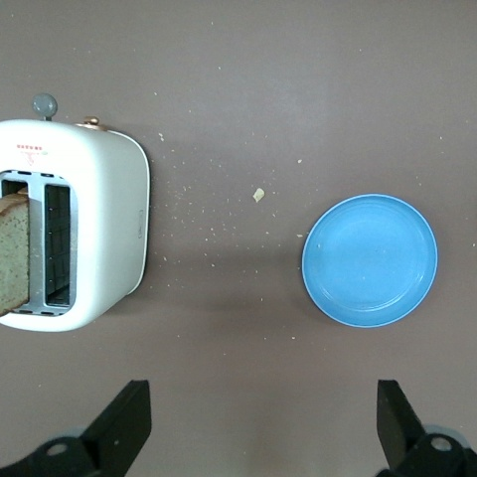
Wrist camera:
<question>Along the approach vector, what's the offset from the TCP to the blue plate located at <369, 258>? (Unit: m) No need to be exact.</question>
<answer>About 0.41 m</answer>
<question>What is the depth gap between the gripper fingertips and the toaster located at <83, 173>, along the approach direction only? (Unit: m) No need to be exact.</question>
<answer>About 0.23 m</answer>
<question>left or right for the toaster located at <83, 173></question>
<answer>Left</answer>
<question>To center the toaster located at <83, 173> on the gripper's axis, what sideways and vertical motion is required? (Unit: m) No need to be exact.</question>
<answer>0.20 m left, 0.11 m up</answer>
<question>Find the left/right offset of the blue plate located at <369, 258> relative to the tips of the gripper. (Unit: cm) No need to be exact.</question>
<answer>13 cm right</answer>
